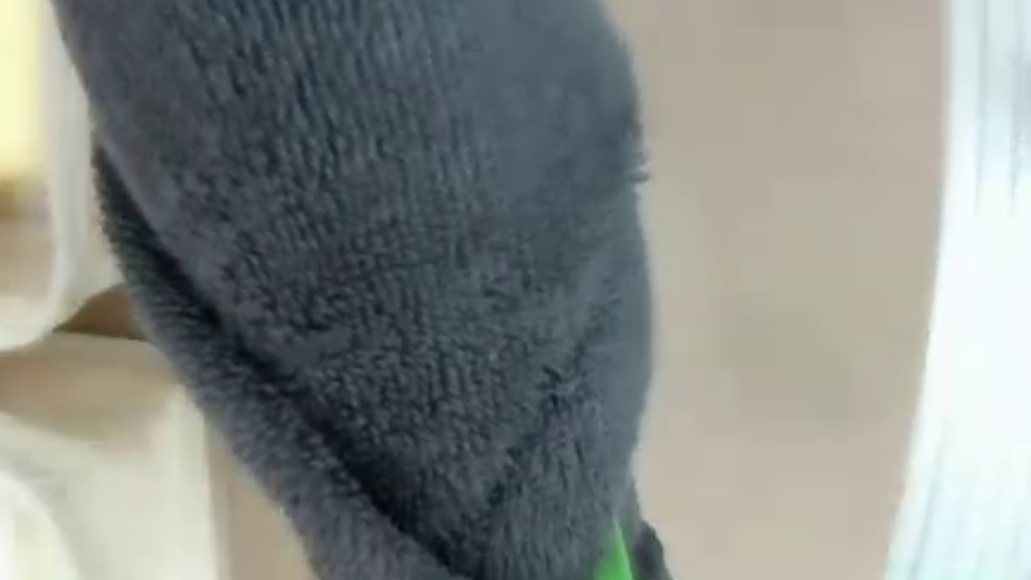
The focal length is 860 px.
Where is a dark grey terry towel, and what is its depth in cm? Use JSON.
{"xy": [352, 60], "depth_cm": 8.8}
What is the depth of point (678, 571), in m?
0.37
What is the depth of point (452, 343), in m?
0.10
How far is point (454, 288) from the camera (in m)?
0.10
